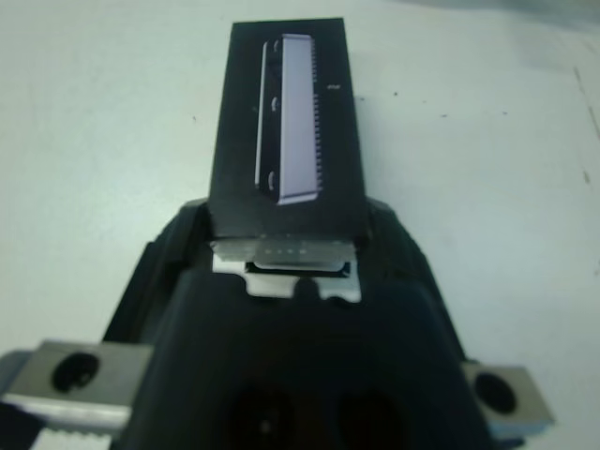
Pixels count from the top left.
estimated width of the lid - 5.3 centimeters
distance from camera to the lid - 10.4 centimeters
